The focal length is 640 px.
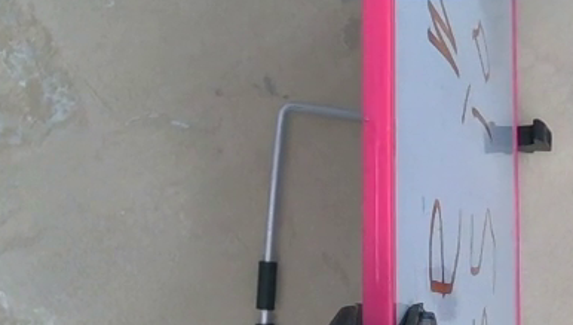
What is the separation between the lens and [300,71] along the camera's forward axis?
376mm

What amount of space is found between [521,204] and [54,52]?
0.282 meters

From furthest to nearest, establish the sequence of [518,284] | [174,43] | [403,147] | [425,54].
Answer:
[518,284] → [174,43] → [425,54] → [403,147]

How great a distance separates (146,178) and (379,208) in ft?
0.800

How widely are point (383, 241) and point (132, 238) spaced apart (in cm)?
24.5

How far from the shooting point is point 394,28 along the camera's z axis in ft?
0.441

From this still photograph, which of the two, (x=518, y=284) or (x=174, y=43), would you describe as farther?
(x=518, y=284)

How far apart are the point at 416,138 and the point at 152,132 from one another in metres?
0.231

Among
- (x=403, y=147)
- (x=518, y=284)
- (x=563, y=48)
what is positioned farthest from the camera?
(x=563, y=48)

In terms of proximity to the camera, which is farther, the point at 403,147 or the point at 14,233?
the point at 14,233

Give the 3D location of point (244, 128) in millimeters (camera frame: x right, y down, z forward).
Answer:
(-21, -18, 366)

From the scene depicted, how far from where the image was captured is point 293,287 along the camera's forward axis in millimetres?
362

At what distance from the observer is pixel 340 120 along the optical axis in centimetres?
37.8

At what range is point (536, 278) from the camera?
1.295ft

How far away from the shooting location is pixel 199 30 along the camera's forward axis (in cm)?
36.7

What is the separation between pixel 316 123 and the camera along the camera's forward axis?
14.75 inches

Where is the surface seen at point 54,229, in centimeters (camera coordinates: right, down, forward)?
(-11.2, 3.4, 34.2)

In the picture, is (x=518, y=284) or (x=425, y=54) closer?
(x=425, y=54)

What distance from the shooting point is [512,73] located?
1.222ft

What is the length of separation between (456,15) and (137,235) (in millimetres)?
211

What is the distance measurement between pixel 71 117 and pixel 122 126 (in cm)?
2.3

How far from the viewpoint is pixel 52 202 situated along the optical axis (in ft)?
1.127

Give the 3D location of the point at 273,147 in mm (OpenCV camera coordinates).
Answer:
(-5, -8, 367)
